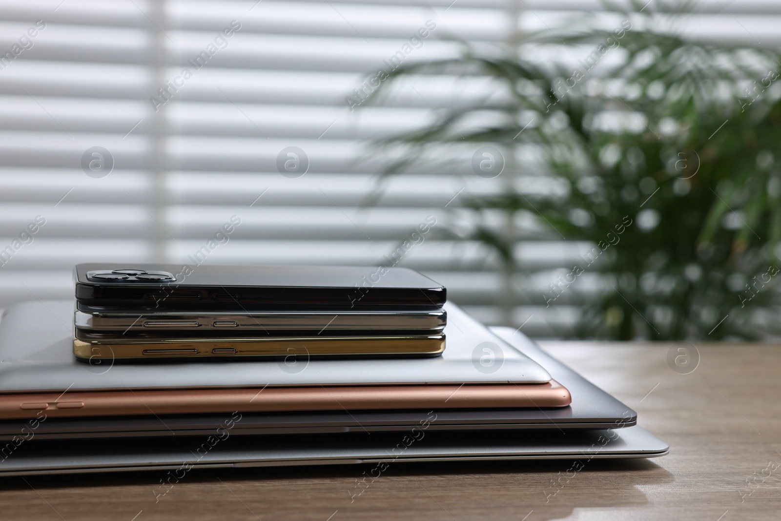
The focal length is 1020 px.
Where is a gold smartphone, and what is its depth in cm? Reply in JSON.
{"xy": [252, 347], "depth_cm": 40.2}
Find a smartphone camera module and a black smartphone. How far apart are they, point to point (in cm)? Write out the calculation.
Smartphone camera module: at (130, 276), depth ≈ 39.9 cm
Black smartphone: at (256, 287), depth ≈ 40.0 cm
Gap in the image plane ≈ 5.0 cm
Depth gap = 40.0 - 39.9 = 0.1 cm
Distance = sqrt(gap in the image plane^2 + depth gap^2) = sqrt(5.0^2 + 0.1^2) = 5.0 cm
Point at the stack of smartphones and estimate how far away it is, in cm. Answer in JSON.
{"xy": [255, 311], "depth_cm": 40.1}
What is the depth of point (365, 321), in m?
0.409
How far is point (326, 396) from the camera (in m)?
0.389
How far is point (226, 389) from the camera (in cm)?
38.5
